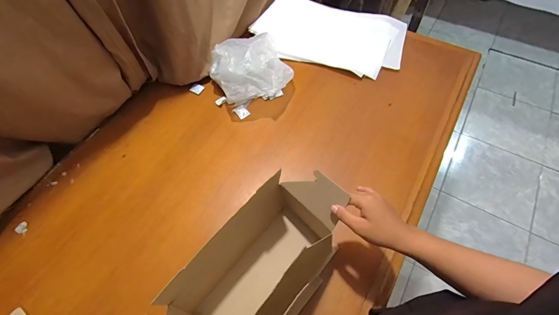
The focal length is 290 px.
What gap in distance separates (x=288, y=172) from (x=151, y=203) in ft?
1.002

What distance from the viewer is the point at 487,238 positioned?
50.22 inches

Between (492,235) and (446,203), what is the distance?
8.70 inches

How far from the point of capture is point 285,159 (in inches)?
26.01

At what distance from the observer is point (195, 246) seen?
0.584 metres

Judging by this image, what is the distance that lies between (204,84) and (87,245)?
0.471m

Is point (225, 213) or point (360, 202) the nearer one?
point (360, 202)

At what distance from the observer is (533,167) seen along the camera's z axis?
1394 mm

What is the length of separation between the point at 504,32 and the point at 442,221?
55.03 inches

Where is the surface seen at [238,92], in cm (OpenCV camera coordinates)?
(-9.7, -15.5, 68.4)

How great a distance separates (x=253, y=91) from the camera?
0.678m

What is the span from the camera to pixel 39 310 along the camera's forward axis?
1.735ft

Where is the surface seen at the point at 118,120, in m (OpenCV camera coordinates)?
(-0.416, -0.095, 0.742)

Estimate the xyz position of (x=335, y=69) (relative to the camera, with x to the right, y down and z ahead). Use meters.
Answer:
(0.152, -0.241, 0.789)

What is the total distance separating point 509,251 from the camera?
1.252 meters

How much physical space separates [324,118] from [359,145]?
0.358ft

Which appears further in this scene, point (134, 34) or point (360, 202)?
point (134, 34)

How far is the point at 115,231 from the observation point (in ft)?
1.947

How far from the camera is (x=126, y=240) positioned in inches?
23.02

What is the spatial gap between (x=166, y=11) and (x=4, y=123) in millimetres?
374

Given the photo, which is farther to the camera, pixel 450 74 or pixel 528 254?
pixel 528 254

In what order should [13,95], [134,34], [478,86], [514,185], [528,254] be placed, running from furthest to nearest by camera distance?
[478,86] → [514,185] → [528,254] → [134,34] → [13,95]

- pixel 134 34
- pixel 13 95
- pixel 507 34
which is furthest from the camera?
pixel 507 34
